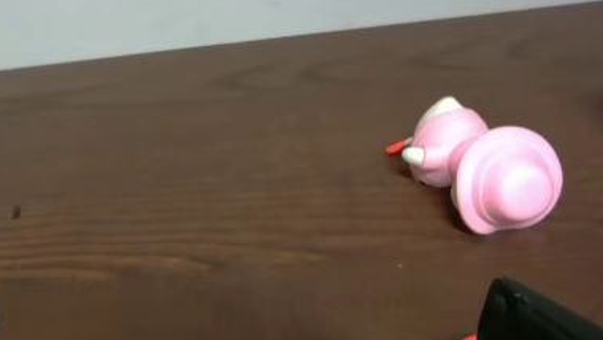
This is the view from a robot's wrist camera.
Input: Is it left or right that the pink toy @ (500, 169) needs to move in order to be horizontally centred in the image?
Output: left
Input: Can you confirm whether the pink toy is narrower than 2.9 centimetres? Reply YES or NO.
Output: NO
